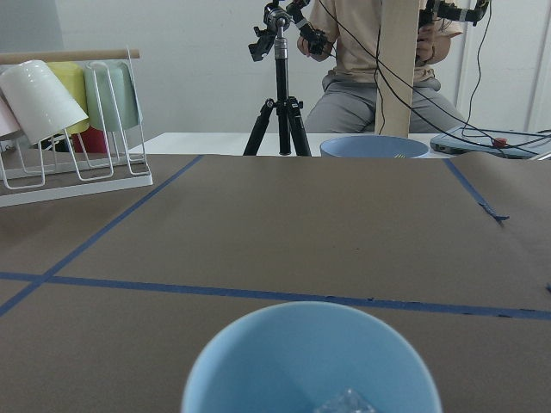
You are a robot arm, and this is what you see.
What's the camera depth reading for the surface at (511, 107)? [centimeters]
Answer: The surface at (511, 107) is at a depth of 231.9 centimeters.
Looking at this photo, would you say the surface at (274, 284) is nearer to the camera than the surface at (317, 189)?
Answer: Yes
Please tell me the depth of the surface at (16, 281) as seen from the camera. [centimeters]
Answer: The surface at (16, 281) is at a depth of 33.2 centimeters.
